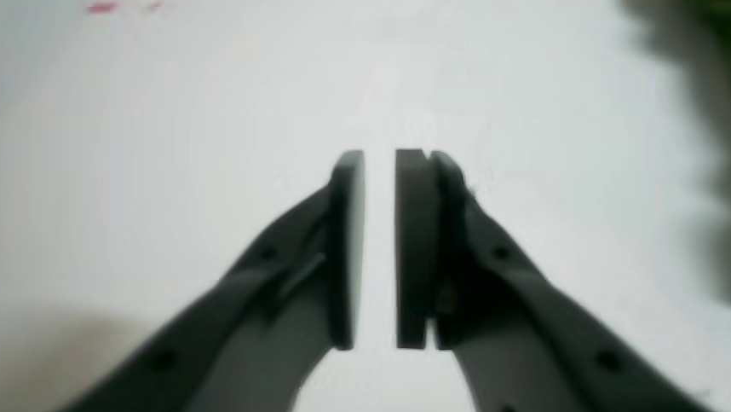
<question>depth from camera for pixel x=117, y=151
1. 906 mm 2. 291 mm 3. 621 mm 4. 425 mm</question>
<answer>2</answer>
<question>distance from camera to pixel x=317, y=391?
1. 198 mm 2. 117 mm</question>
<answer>1</answer>
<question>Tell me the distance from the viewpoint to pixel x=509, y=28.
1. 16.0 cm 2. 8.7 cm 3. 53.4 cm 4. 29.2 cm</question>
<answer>4</answer>
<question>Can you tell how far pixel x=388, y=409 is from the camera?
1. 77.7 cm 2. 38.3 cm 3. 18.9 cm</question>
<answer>3</answer>
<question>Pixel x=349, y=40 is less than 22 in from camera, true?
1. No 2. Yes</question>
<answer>2</answer>
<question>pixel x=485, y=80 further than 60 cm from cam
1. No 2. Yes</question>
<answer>1</answer>
